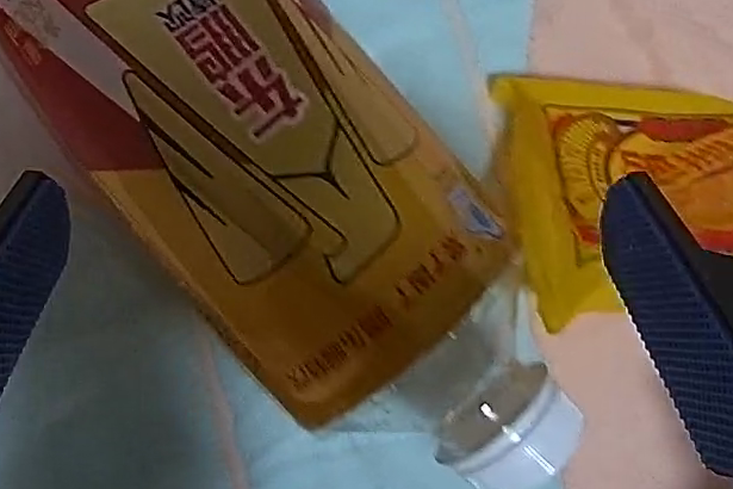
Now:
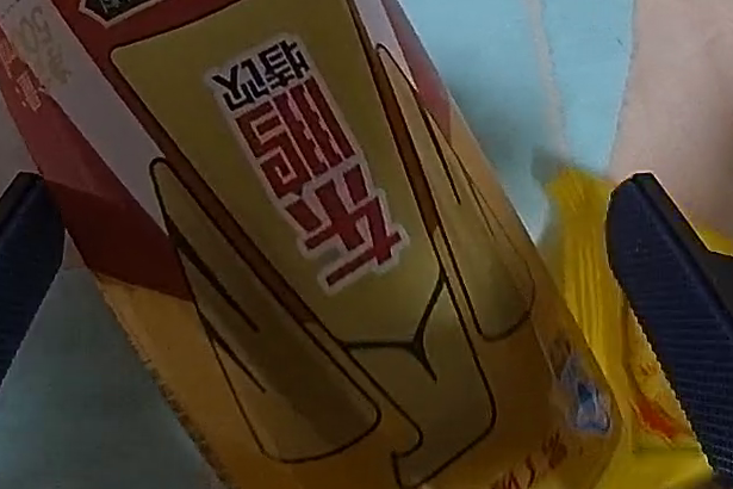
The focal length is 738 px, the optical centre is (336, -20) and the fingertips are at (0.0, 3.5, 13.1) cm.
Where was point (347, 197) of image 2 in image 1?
[259, 77]
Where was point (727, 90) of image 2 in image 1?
[632, 15]
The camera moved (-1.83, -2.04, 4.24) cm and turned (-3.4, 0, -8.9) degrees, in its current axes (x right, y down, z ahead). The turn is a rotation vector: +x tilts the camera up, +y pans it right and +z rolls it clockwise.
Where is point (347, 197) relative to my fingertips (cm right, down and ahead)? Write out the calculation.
Same point in image 1: (259, 77)
Lens distortion: small
Corrected for the turn = (259, 77) rotated by (3.4, 0, 8.9) degrees = (249, 20)
Disparity in y = 20 − 197 = -177 px
Pixels from centre = 20 − (-20) = 40 px
Depth = (focal length × move down − pixels from centre × move ahead) / disparity = (738 × (-2.04) − 40 × 4.24) / (-177) = (-1505.52 − 169.6) / (-177) = -1675.12 / (-177) = 9.5 cm
Right of the camera = (x − centre x) × depth / focal length = (347 − 336) × 9.5 / 738 = 0.1 cm
Down from the camera = (y − centre y) × depth / focal length = (197 − (-20)) × 9.5 / 738 = 2.8 cm
Offset = (right, down, depth) − fingertips = (0.1, 2.8, 9.5) − (0.0, 3.5, 13.1) = (0.1, -0.7, -3.6) cm
If I closed now, would that point be between the fingertips? maybe
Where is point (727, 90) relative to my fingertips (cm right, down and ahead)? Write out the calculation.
Same point in image 1: (632, 15)
Lens distortion: too large to triangulate
Estimated depth ≈ 20.3 cm
Right of the camera ≈ 12.1 cm
Down from the camera ≈ 3.4 cm
Offset = (right, down, depth) − fingertips = (12.1, 3.4, 20.3) − (0.0, 3.5, 13.1) = (12.1, -0.1, 7.2) cm
If I closed now, would that point be between the fingertips? no
